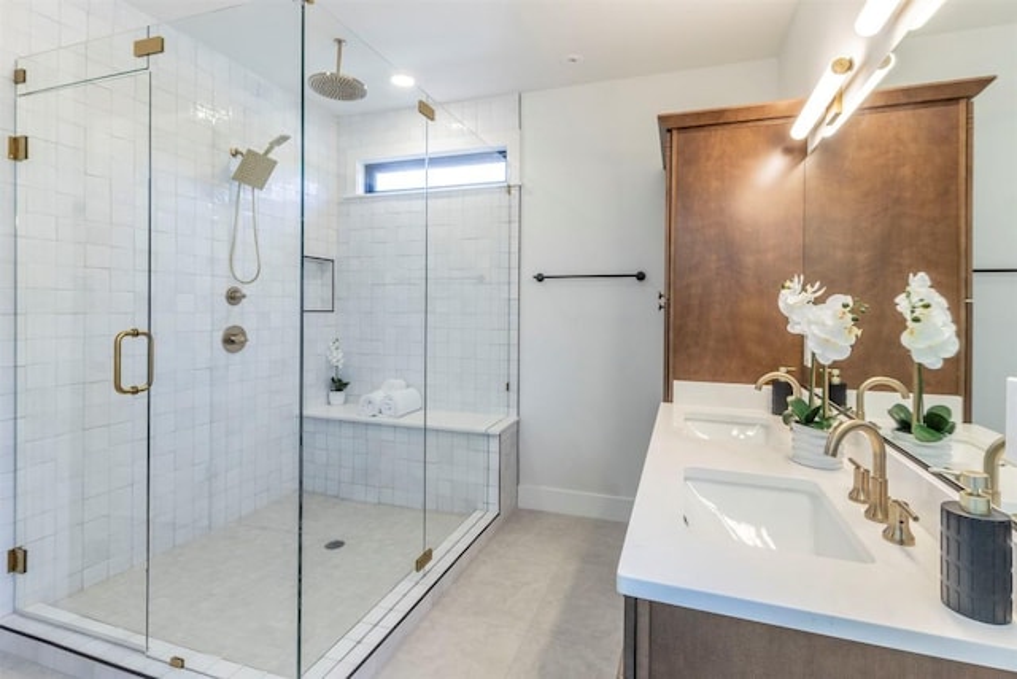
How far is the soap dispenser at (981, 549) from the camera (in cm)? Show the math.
Opposite edges: (978, 472), (977, 621)
Physical size: about 20.0 cm
Size in pixels = sqrt((978 - 977)^2 + (621 - 472)^2) = 149 px
Focal length: about 480 px
Distance from the camera = focal length * physical size / size in pixels = 480 * 20.0 / 149 = 64.4 cm
